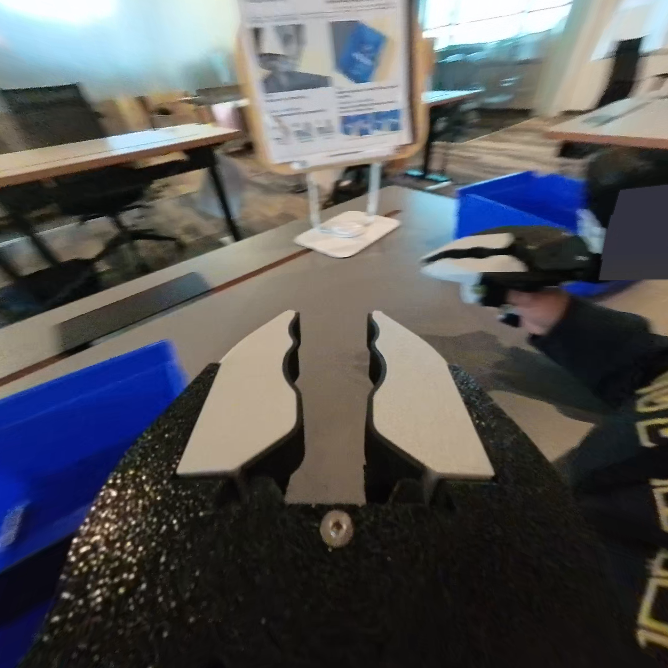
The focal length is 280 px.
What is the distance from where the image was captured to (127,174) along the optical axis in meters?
1.401

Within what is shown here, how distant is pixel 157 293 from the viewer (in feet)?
1.802

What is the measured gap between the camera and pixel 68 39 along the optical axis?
93.90 inches

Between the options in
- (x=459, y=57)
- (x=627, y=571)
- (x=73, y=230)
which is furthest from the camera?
(x=459, y=57)

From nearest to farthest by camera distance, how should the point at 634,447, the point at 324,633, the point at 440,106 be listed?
the point at 324,633
the point at 634,447
the point at 440,106

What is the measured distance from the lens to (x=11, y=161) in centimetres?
132.8

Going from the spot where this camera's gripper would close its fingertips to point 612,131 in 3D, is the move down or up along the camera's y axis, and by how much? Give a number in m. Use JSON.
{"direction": "up", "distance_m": 0.922}

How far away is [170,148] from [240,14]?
120.2 centimetres

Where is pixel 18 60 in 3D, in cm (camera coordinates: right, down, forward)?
(-256.7, -222.5, 227.8)

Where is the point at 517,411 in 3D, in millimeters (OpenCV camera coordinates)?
(208, 88, 319)

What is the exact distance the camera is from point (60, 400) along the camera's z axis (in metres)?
0.273

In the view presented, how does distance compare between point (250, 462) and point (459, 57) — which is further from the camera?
point (459, 57)

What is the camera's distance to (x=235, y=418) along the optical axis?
0.075 m

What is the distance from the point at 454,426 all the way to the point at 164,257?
263.4 centimetres

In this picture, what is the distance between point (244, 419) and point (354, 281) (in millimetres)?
480

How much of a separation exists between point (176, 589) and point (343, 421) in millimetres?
291

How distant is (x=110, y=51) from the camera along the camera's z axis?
2.567m

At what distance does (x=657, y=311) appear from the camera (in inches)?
16.46

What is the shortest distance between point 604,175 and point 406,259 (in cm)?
36.7

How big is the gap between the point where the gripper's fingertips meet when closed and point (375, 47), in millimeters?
622

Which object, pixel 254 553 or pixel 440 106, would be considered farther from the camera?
pixel 440 106

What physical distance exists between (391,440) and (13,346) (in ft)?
2.211

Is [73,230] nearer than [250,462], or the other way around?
[250,462]

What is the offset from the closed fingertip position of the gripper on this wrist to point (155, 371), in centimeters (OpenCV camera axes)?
(-19.4, 4.9, 16.1)

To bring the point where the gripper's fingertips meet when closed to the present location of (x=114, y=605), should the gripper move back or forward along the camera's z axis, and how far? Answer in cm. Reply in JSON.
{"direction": "back", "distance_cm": 10.3}

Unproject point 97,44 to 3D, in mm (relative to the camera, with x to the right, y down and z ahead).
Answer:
(-2108, -2580, 2499)

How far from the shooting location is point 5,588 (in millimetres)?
195
